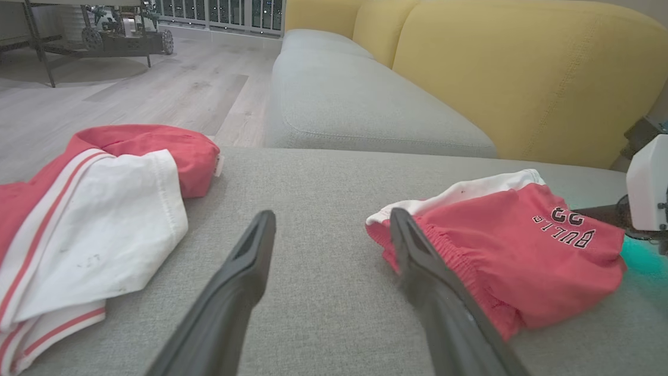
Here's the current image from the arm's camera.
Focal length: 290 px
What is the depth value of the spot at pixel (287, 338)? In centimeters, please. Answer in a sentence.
The distance between the lens and the spot at pixel (287, 338) is 19.2 cm.

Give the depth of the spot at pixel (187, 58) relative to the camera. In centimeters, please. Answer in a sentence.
Relative to the camera, the spot at pixel (187, 58) sits at a depth of 262.3 cm.

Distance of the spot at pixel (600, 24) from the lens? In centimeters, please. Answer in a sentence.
Seen from the camera, the spot at pixel (600, 24) lies at a depth of 59.4 cm.

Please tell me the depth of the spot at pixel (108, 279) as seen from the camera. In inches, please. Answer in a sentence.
Along the camera's viewing axis, the spot at pixel (108, 279) is 7.3 in out.

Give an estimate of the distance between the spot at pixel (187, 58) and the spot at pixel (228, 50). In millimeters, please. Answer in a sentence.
The estimated distance from the spot at pixel (228, 50) to the spot at pixel (187, 58) is 653 mm.

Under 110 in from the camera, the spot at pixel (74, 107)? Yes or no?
Yes

